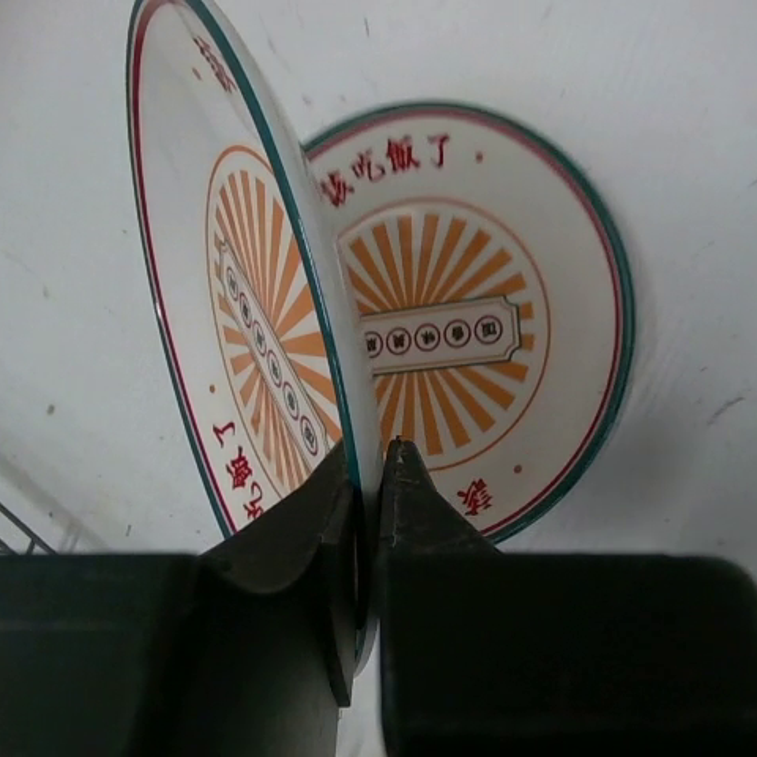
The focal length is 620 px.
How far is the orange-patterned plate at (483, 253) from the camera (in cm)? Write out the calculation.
Physical size ≈ 17.8 cm
Edge pixels: (439, 103), (547, 508)
Apparent size = √((547 - 439)² + (508 - 103)²) = 419 px
Distance = focal length × physical size / apparent size = 620 × 17.8 / 419 = 26.3 cm
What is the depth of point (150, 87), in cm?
18.7
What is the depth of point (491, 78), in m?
0.278
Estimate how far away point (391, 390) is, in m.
0.284
